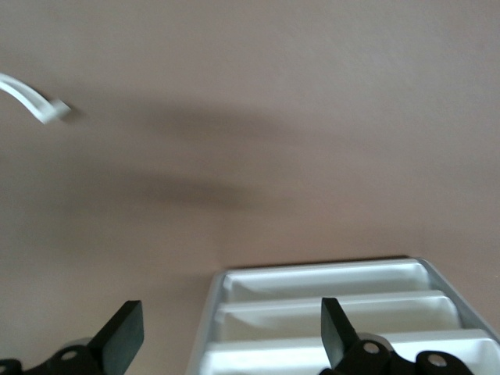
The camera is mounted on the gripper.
Should the jaws be shifted right to match up with the white curved clip?
Nope.
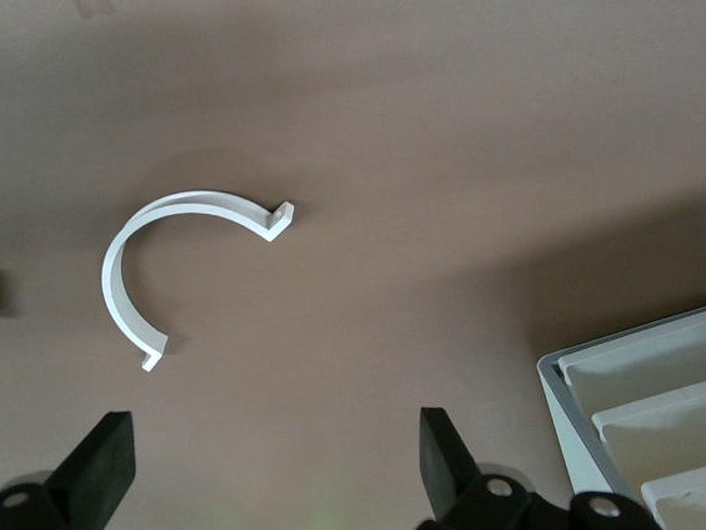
Should the jaws be shifted right to match up with the white curved clip?
Nope.
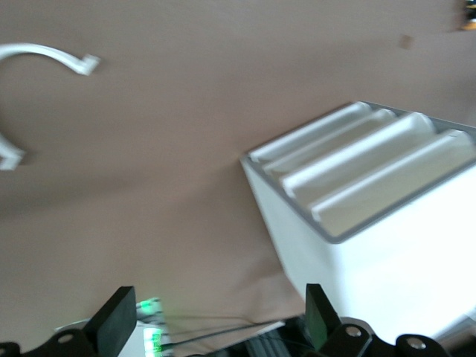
Should the jaws be shifted right to match up with the white curved clip?
Nope.
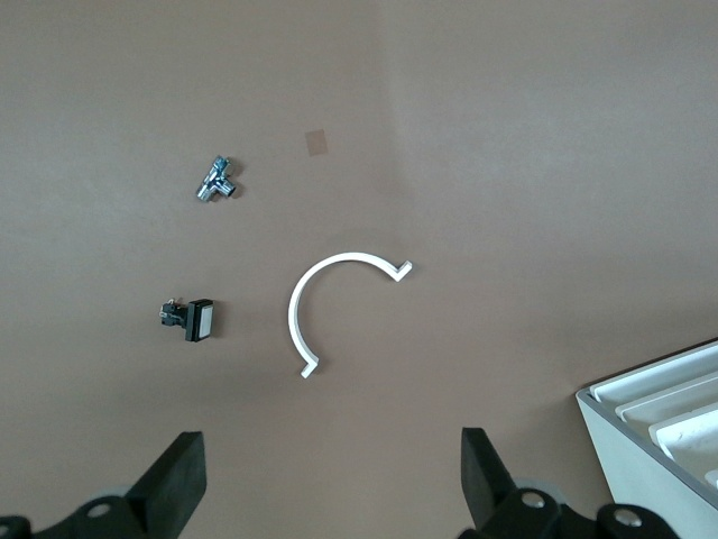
Should the jaws be shifted right to match up with the white curved clip?
Yep.
